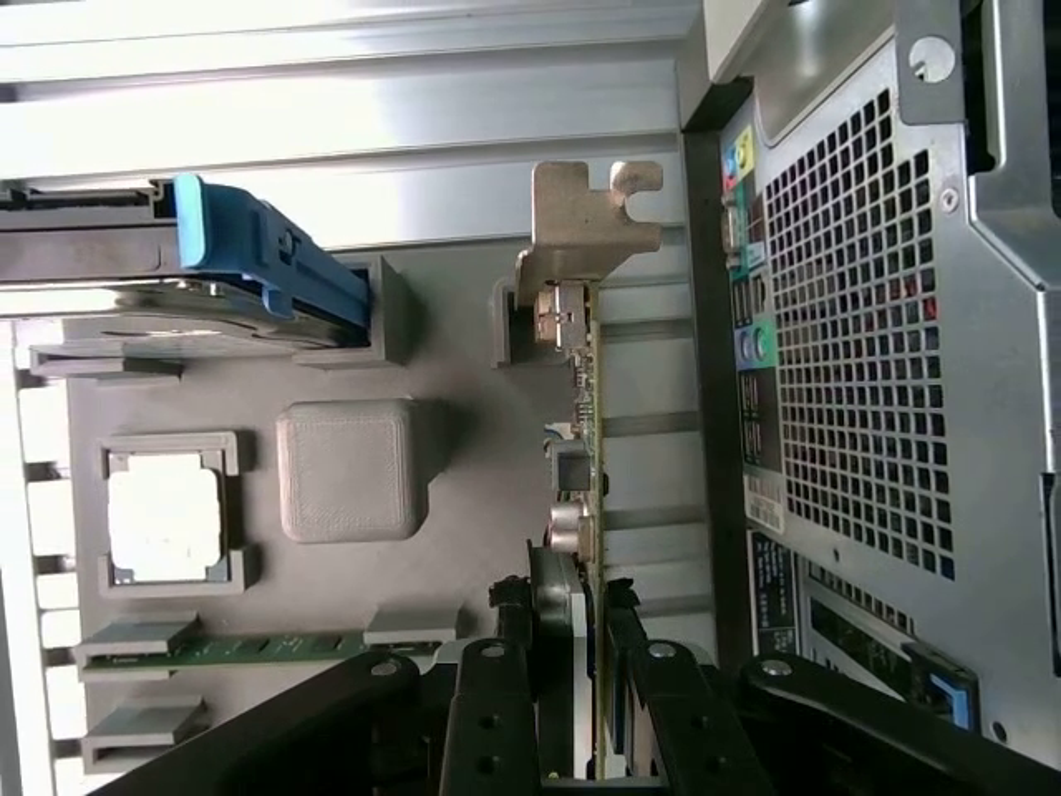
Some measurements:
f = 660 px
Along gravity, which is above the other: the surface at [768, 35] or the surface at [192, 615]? The surface at [768, 35] is higher.
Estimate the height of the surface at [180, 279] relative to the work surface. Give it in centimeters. Its height is 15 centimeters.
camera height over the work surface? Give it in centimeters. The camera is at 28 centimeters.
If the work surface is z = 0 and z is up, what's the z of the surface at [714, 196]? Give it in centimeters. Its height is 2 centimeters.
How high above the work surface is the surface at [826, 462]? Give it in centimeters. Its height is 8 centimeters.
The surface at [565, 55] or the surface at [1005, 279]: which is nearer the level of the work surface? It's the surface at [565, 55].
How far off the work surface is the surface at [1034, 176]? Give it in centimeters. It's 15 centimeters up.
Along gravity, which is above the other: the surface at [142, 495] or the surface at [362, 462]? The surface at [362, 462] is higher.
